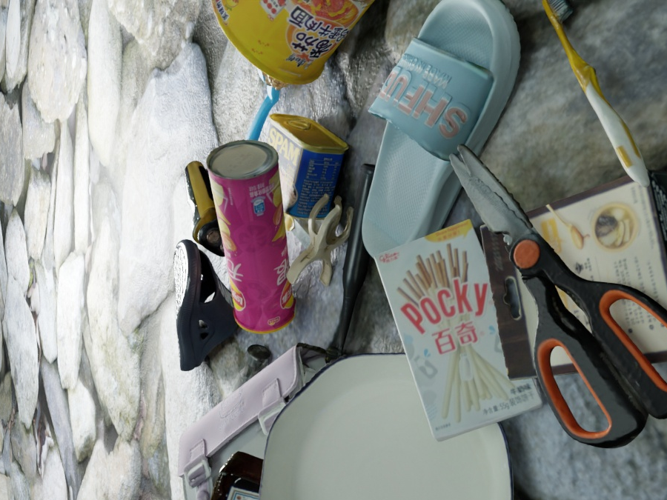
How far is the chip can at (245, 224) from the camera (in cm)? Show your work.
Edge pixels: (239, 140), (262, 333)
Actual span across the line of sight ≈ 20.3 cm
Apparent span = √((262 - 239)² + (333 - 140)²) = 194 px
Focal length ≈ 680 px
Distance = focal length × actual span / apparent span = 680 × 20.3 / 194 = 71.2 cm
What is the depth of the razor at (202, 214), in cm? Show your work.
Edge pixels: (193, 161), (210, 252)
Actual span across the line of sight ≈ 12.7 cm
Apparent span = √((210 - 193)² + (252 - 161)²) = 93 px
Distance = focal length × actual span / apparent span = 680 × 12.7 / 93 = 92.9 cm
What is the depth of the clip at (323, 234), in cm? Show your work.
Edge pixels: (326, 194), (292, 284)
Actual span across the line of sight ≈ 10.0 cm
Apparent span = √((326 - 292)² + (284 - 194)²) = 96 px
Distance = focal length × actual span / apparent span = 680 × 10.0 / 96 = 70.8 cm
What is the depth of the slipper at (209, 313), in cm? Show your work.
Edge pixels: (185, 239), (197, 366)
Actual span across the line of sight ≈ 17.3 cm
Apparent span = √((197 - 185)² + (366 - 239)²) = 128 px
Distance = focal length × actual span / apparent span = 680 × 17.3 / 128 = 91.9 cm
